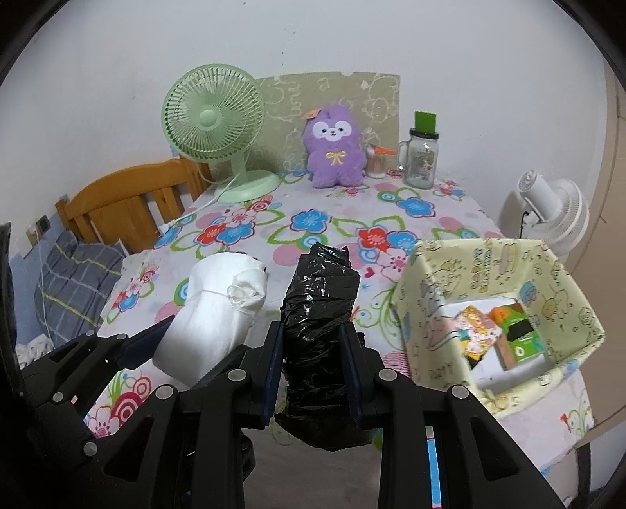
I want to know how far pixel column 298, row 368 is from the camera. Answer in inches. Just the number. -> 4.4
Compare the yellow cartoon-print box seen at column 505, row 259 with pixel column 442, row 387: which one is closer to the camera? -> pixel column 442, row 387
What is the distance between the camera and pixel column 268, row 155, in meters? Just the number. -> 0.626
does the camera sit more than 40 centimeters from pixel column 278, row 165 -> yes
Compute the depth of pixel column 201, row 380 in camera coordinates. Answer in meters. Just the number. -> 0.095
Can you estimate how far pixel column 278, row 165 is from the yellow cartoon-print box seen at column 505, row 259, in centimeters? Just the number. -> 61.1
